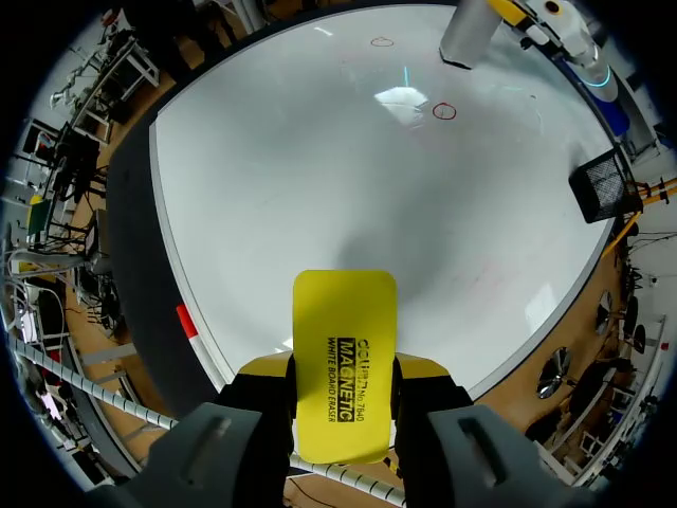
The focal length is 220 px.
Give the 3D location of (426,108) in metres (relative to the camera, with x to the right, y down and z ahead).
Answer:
(0.090, -0.164, 0.190)

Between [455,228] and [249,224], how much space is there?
18.8 centimetres

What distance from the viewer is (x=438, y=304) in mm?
177

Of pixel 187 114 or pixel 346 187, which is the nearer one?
pixel 346 187

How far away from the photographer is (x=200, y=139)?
0.686 ft

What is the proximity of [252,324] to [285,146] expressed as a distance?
6.86 inches

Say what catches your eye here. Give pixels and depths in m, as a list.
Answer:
- eraser (344,355): 0.094 m

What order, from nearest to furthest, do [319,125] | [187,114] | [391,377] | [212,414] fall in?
[212,414]
[391,377]
[319,125]
[187,114]

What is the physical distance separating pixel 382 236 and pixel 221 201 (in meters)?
0.163

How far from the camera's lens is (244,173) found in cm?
19.9

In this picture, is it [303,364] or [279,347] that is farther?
[279,347]

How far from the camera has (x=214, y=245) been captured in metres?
0.195

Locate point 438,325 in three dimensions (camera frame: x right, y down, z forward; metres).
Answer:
(0.082, 0.057, 0.175)

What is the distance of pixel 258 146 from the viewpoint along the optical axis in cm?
20.0

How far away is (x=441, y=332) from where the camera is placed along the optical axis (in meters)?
0.174

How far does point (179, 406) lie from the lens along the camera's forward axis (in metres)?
0.186

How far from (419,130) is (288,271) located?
18.7cm

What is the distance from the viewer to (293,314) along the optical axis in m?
0.098
